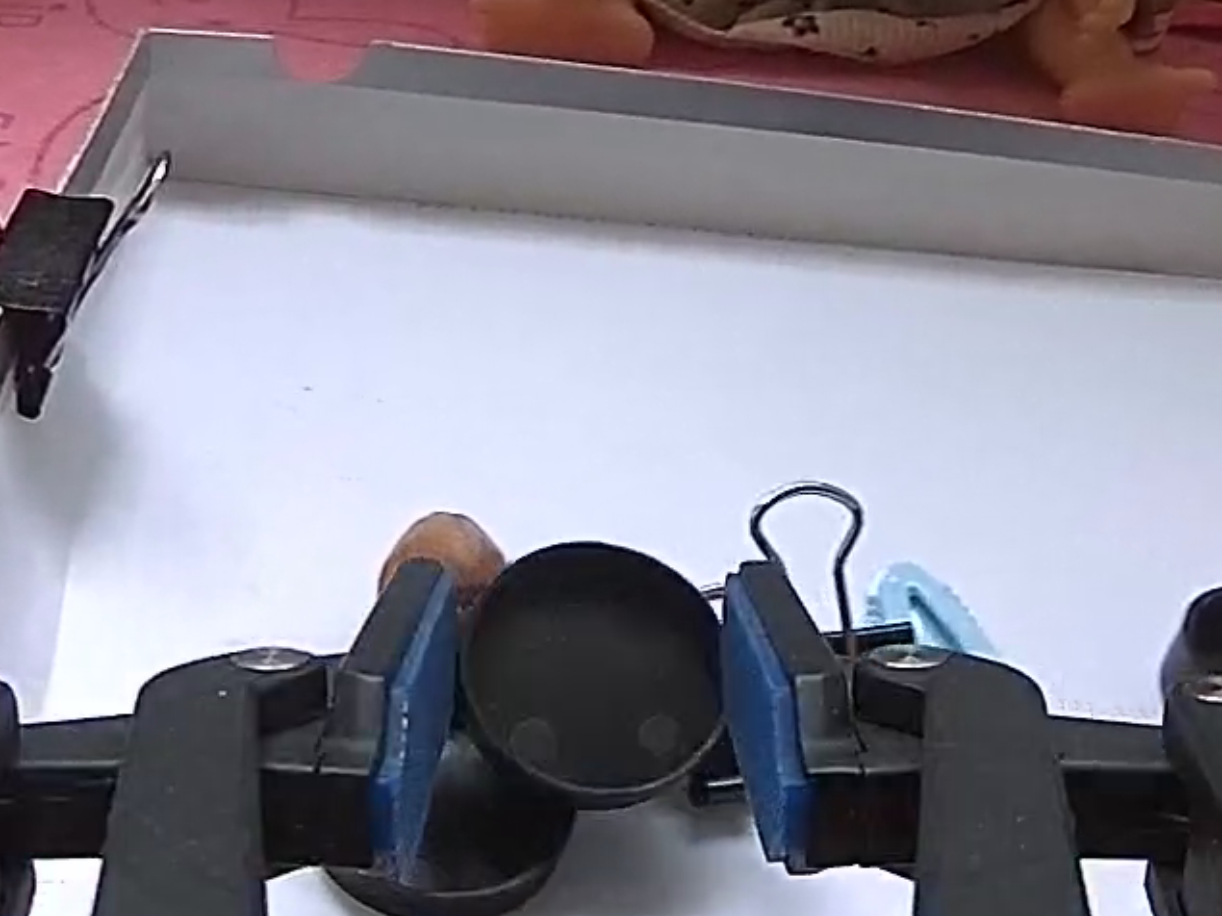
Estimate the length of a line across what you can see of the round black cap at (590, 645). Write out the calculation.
Physical size ≈ 3.1 cm
Edge pixels: (590, 541), (590, 809)
Size in the image = 809 − 541 = 268 px
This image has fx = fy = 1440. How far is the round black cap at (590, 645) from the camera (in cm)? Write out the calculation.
Distance = focal length × physical size ÷ size in the image = 1440 × 3.1 ÷ 268 = 16.7 cm
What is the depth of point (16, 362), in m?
0.197
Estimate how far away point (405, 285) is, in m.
0.273
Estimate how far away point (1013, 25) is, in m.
0.419
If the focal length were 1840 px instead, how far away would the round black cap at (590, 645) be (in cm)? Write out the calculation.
Distance = focal length × physical size ÷ size in the image = 1840 × 3.1 ÷ 268 = 21.3 cm
